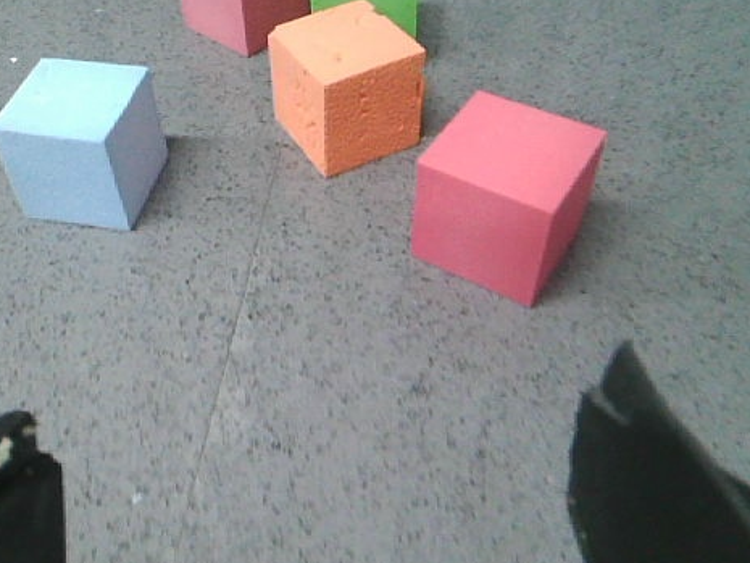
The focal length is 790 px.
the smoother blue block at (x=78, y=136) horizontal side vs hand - left
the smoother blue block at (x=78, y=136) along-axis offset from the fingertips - 266 millimetres
